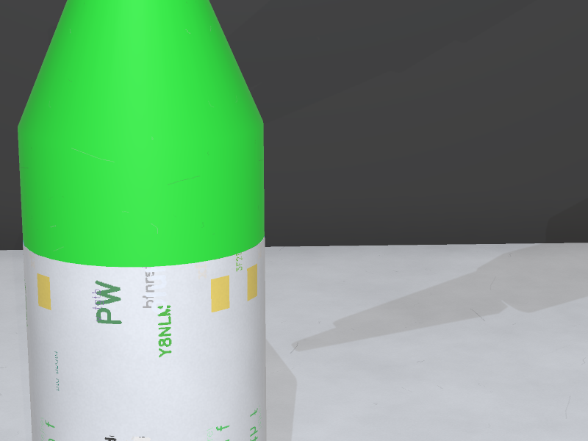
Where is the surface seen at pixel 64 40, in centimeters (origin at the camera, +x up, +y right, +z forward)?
(5.4, -6.8, 44.2)

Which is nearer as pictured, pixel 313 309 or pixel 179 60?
pixel 179 60

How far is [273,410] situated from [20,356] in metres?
0.164

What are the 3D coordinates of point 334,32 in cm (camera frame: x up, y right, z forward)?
(12.9, 2.8, 102.5)

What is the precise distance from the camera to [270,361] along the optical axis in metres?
0.815

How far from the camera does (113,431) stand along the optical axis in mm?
448

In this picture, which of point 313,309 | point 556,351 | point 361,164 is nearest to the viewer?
point 556,351

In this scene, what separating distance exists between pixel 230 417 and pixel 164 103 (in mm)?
100

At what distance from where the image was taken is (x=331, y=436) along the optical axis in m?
0.707

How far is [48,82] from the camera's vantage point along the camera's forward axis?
1.453 ft

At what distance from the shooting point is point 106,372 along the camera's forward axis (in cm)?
44.4

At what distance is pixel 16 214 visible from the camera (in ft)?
3.432

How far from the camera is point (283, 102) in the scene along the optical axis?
1.035m

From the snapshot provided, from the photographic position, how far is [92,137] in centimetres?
42.9

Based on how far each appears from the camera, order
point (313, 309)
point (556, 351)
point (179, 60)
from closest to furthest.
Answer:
1. point (179, 60)
2. point (556, 351)
3. point (313, 309)

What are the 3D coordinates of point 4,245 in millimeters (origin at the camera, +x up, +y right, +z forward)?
(-17, -205, 1051)

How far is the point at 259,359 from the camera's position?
0.471 m

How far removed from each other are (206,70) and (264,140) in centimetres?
60.1

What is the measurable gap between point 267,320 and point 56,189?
45.9 cm

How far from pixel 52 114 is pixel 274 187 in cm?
61.4

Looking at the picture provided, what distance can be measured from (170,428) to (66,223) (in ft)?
0.227

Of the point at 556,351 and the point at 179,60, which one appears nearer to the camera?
the point at 179,60
